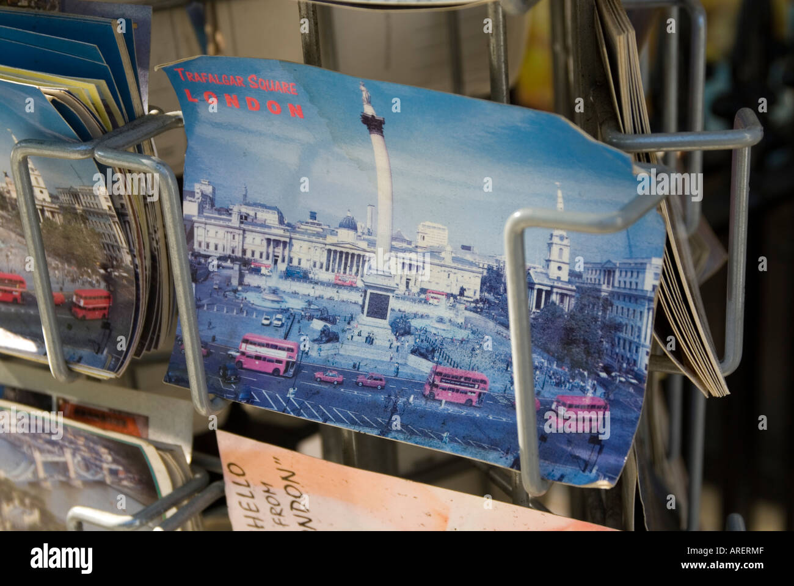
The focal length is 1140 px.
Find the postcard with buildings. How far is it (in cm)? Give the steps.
Location: (411, 263)
Opposite edges: (189, 155), (642, 378)
Span in pixels = sqrt((642 - 189)^2 + (378 - 155)^2) = 505 px
Physical span ≈ 14.6 cm
Distance from the camera = focal length * physical span / span in pixels = 1140 * 14.6 / 505 = 33.0 cm
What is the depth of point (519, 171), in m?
0.312
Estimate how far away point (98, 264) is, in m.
0.362
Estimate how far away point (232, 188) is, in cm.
34.9
